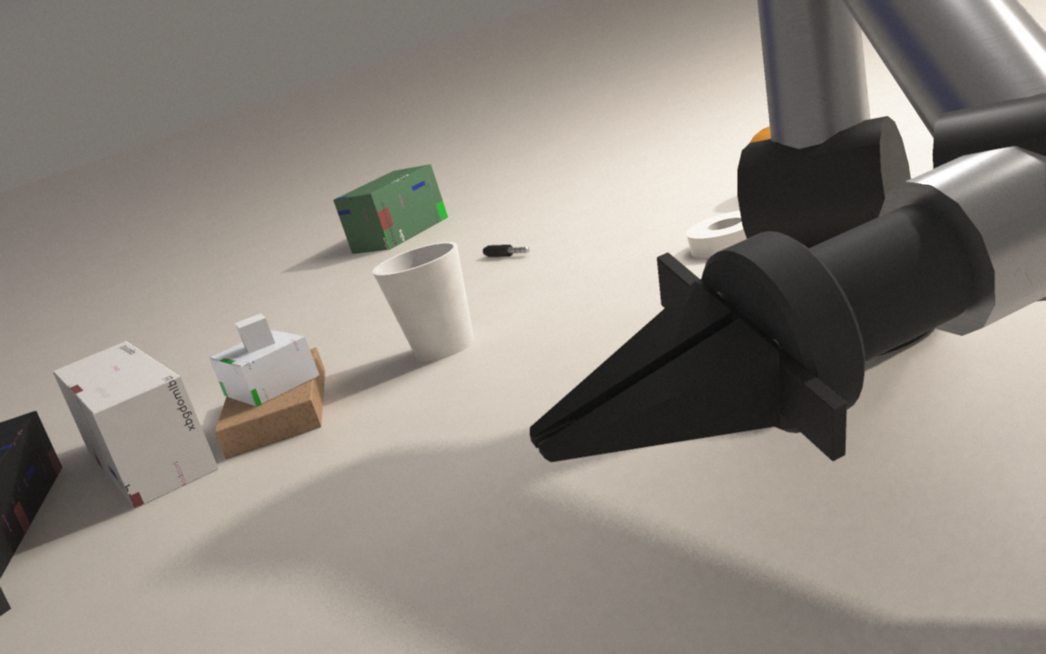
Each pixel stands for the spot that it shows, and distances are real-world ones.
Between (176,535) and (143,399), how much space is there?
0.12m

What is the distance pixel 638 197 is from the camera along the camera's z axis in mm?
1327

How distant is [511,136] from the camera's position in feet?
6.83

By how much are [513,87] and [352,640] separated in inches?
93.25

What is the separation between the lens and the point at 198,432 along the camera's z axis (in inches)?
34.46

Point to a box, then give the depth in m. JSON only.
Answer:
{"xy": [391, 209], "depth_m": 1.468}

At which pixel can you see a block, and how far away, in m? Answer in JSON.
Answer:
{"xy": [255, 333], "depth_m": 0.939}

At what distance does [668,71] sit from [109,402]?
1.63 metres

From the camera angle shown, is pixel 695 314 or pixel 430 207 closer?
pixel 695 314

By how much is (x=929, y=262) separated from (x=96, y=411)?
2.044 ft

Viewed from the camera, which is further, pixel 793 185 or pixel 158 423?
pixel 158 423

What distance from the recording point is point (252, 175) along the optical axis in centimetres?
273.3

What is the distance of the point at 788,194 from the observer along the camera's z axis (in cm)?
71.4

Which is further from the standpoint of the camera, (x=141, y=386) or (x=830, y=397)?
(x=141, y=386)

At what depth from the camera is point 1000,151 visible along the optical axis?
440 millimetres

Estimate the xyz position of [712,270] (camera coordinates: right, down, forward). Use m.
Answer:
(0.069, -0.021, 0.426)

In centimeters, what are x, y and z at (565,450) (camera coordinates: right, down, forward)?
(1.4, 4.2, 39.4)

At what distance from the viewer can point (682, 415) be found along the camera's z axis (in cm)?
39.8

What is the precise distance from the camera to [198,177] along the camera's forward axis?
3.07 meters
